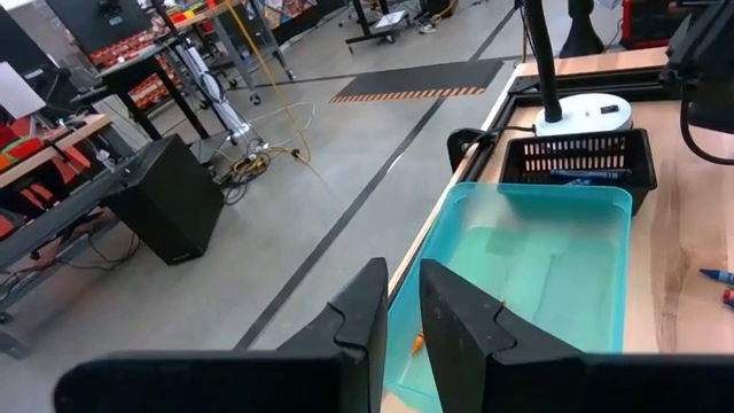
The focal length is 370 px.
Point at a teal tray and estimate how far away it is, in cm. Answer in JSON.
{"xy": [531, 240], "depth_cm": 43.5}
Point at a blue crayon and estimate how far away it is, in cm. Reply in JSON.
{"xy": [717, 274], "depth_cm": 33.1}
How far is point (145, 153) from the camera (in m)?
2.223
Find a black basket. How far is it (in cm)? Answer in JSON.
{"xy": [598, 150], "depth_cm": 46.6}
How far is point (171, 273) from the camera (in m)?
2.221
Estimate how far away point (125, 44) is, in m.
2.658
